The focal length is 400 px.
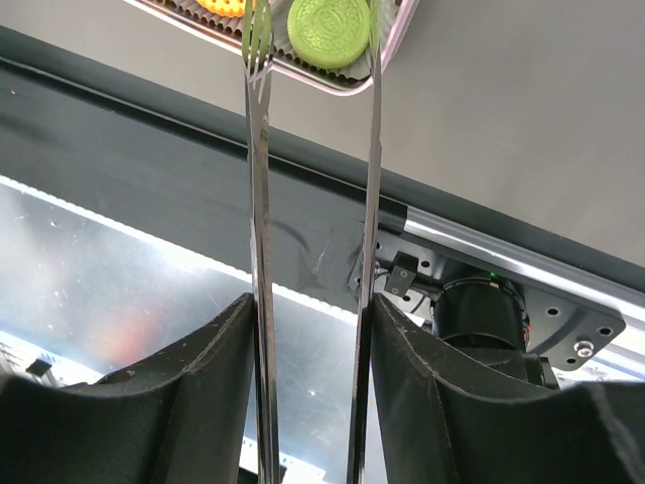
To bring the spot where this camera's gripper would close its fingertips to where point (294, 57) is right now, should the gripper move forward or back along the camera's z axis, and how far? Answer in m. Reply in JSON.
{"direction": "forward", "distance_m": 0.059}

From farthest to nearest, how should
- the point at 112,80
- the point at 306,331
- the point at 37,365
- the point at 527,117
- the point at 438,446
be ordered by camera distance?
1. the point at 37,365
2. the point at 306,331
3. the point at 112,80
4. the point at 527,117
5. the point at 438,446

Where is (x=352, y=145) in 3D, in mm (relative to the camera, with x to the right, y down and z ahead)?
(21, -69, 275)

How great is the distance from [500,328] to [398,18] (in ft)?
0.62

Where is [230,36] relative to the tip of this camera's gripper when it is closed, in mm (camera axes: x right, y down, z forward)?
(-45, -131, 59)

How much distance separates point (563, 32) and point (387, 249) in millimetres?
171

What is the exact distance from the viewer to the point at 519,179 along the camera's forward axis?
253 mm

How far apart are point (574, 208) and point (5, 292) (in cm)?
68.9

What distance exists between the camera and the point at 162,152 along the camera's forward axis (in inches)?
12.68

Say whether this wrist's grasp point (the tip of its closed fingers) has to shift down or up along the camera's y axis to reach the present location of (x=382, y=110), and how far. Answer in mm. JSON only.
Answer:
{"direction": "up", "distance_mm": 107}

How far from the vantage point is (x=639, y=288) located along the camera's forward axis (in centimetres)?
28.1

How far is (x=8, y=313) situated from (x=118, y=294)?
26.8 centimetres

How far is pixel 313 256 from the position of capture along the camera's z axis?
337mm

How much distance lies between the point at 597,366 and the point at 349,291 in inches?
8.42

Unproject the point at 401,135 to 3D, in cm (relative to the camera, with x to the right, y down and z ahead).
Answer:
(5.2, -7.2, 25.8)

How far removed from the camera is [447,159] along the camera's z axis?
259 millimetres

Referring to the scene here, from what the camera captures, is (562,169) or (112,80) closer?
(562,169)

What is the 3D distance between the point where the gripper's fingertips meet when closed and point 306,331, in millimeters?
261

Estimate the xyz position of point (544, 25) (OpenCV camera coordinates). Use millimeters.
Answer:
(114, -113, 200)

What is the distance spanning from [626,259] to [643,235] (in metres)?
0.02

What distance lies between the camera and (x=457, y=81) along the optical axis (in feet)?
0.75

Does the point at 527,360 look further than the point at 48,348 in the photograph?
No

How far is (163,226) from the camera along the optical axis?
14.57 inches

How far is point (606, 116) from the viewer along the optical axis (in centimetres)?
21.7

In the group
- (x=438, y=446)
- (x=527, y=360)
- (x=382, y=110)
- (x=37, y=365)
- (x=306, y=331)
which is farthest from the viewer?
(x=37, y=365)

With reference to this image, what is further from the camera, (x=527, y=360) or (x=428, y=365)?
(x=527, y=360)

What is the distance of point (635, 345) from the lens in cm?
30.0
